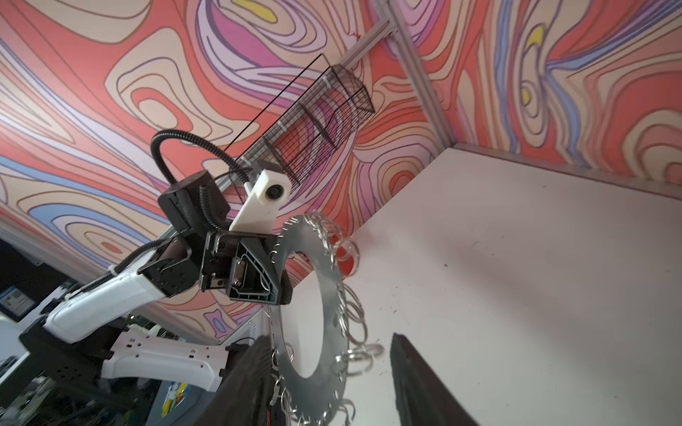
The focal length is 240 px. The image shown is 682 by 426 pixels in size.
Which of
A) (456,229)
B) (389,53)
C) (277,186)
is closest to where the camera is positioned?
(277,186)

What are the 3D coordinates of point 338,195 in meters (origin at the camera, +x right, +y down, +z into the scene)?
(0.029, -0.051, 0.767)

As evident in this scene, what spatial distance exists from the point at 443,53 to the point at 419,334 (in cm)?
60.3

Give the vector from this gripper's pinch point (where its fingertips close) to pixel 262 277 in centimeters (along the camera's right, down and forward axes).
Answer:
(-6.9, 1.1, 14.8)

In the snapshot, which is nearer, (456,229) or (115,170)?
(456,229)

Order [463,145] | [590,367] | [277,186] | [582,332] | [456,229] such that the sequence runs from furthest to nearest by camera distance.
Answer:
1. [463,145]
2. [456,229]
3. [582,332]
4. [590,367]
5. [277,186]

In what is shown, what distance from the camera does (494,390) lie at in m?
0.326

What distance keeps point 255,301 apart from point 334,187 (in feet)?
1.784

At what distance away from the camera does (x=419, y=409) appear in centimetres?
6.8

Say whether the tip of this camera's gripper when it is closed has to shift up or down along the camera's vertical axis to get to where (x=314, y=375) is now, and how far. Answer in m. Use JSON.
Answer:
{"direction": "down", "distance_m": 0.048}

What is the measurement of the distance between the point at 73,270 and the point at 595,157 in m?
1.181

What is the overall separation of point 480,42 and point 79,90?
0.850m

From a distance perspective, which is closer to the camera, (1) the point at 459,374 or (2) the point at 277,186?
(2) the point at 277,186

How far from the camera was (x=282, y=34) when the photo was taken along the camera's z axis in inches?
22.62

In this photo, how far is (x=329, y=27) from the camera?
0.598 m

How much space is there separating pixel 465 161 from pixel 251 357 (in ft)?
2.396

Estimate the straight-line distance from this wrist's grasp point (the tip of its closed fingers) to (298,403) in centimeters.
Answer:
10.5

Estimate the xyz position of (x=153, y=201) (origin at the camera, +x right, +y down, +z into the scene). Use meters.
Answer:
(-0.460, -0.026, 0.626)

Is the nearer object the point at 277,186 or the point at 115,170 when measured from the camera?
the point at 277,186

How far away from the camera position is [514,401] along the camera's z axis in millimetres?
308

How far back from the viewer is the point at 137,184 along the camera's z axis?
60.3 cm

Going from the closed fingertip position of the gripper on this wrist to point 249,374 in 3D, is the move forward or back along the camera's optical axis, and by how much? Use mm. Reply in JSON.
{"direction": "back", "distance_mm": 23}

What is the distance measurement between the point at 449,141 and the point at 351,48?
406 mm

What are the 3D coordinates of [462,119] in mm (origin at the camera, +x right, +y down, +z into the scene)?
(377, -245, 675)

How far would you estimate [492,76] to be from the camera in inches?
20.20

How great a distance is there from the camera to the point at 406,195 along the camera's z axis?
724 millimetres

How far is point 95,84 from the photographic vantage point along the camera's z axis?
51.6cm
